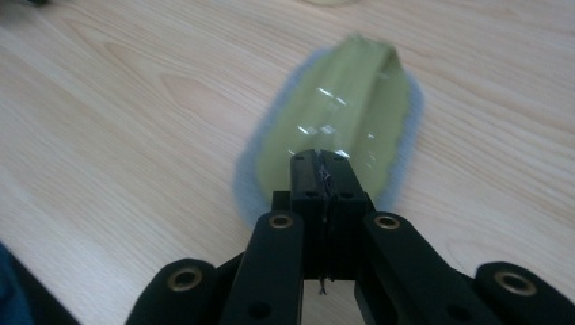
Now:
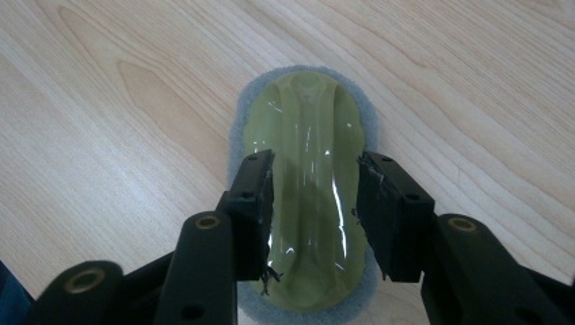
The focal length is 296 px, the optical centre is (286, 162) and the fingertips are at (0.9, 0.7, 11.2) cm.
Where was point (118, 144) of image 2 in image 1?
[165, 138]
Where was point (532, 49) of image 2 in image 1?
[509, 39]
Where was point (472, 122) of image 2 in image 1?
[487, 90]
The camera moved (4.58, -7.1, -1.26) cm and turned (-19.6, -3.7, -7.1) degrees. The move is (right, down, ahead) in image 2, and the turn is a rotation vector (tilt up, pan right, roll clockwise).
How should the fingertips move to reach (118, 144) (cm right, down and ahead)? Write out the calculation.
Match in image 1: (165, 138)
Lens distortion: small
With the camera's turn undone = (165, 138) rotated by (19.6, 3.7, 7.1) degrees = (187, 16)
Disparity in y = 16 − 144 = -128 px
Pixels from centre = 16 − 162 = -146 px
Depth = (focal length × move down − pixels from centre × move ahead) / disparity = (296 × (-7.1) − (-146) × (-1.26)) / (-128) = (-2101.6 − 183.96) / (-128) = -2285.56 / (-128) = 17.9 cm
Right of the camera = (x − centre x) × depth / focal length = (118 − 286) × 17.9 / 296 = -10.2 cm
Down from the camera = (y − centre y) × depth / focal length = (144 − 162) × 17.9 / 296 = -1.1 cm
Offset = (right, down, depth) − fingertips = (-10.2, -1.1, 17.9) − (0.9, 0.7, 11.2) = (-11.1, -1.8, 6.7) cm
Between the fingers? no
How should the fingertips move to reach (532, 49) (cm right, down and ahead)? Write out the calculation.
Match in image 1: (509, 39)
Lens distortion: small
With the camera's turn undone = (509, 39) rotated by (19.6, 3.7, 7.1) degrees = (624, -77)
Disparity in y = -77 − 49 = -126 px
Pixels from centre = -77 − 162 = -239 px
Depth = (focal length × move down − pixels from centre × move ahead) / disparity = (296 × (-7.1) − (-239) × (-1.26)) / (-126) = (-2101.6 − 301.14) / (-126) = -2402.74 / (-126) = 19.1 cm
Right of the camera = (x − centre x) × depth / focal length = (532 − 286) × 19.1 / 296 = 15.9 cm
Down from the camera = (y − centre y) × depth / focal length = (49 − 162) × 19.1 / 296 = -7.3 cm
Offset = (right, down, depth) − fingertips = (15.9, -7.3, 19.1) − (0.9, 0.7, 11.2) = (15.0, -8.0, 7.9) cm
Between the fingers? no
